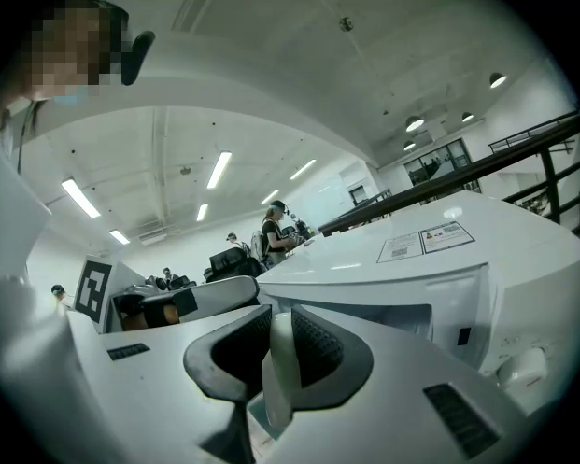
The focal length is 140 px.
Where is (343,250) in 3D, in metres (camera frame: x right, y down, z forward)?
(0.091, 0.032, 0.233)

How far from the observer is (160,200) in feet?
9.645

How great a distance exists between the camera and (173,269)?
3710 mm

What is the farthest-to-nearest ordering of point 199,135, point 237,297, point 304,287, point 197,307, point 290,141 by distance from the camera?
point 290,141, point 199,135, point 304,287, point 237,297, point 197,307

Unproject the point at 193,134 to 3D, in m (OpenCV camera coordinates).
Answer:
(-1.805, -1.849, 2.042)

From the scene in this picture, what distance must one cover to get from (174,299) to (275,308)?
25.0cm

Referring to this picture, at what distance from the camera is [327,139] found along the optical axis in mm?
1984

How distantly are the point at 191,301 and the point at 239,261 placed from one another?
1.190 meters

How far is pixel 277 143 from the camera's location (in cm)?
346.0

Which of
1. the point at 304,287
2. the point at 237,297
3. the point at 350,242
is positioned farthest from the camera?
the point at 350,242

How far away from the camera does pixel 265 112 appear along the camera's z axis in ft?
3.490

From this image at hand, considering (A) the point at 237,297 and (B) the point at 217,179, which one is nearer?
(A) the point at 237,297

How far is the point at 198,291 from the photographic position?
95 millimetres

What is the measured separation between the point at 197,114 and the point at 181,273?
14.519ft

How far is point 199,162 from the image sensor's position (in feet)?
9.124

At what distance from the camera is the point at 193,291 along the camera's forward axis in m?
0.093

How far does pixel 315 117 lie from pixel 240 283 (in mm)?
2036

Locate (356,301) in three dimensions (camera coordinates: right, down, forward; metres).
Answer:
(0.067, 0.070, 0.127)

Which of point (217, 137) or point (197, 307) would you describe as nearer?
point (197, 307)

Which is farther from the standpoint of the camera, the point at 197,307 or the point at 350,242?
the point at 350,242

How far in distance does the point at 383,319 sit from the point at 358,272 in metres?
0.240

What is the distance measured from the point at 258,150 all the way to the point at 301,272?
4.004 metres

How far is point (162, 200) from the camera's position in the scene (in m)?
3.026
